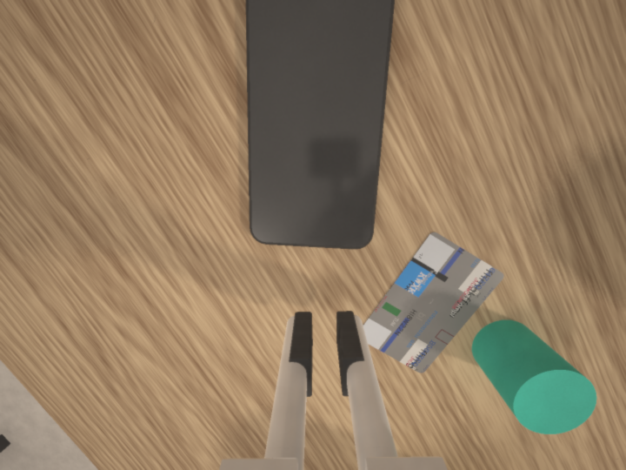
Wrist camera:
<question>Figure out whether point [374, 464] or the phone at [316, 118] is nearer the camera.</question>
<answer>point [374, 464]</answer>
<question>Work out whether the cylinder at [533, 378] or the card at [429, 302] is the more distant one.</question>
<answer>card</answer>
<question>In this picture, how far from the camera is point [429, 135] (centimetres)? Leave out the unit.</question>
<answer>16.3</answer>
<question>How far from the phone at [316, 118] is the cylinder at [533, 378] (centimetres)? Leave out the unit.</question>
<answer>17.2</answer>
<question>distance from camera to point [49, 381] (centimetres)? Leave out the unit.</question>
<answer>22.5</answer>
